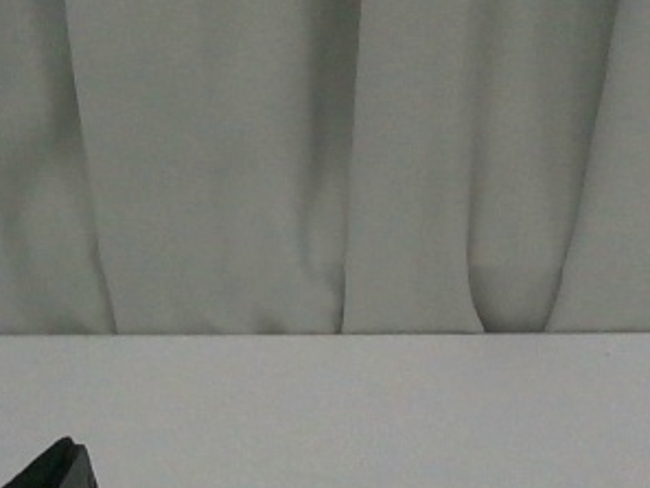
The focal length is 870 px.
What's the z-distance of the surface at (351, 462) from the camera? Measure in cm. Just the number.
44.8
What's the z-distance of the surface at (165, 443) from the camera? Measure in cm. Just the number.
46.3
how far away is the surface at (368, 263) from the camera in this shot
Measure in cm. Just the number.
49.6
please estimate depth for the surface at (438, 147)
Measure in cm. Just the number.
44.2
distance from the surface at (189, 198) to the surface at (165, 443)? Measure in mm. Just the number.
131
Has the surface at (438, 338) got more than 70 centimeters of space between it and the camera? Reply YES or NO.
NO
